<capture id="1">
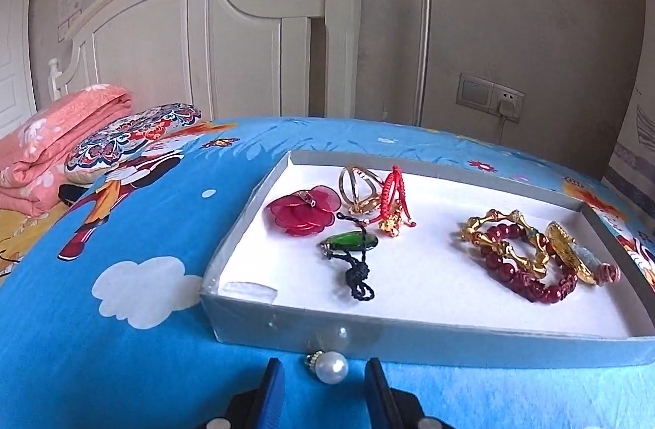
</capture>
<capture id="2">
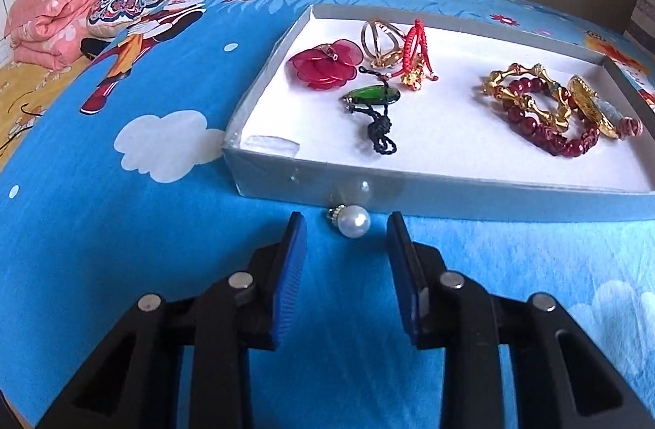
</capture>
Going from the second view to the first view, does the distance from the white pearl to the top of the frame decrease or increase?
increase
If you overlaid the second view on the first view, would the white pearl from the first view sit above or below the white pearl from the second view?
below
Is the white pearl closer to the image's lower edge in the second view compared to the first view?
no
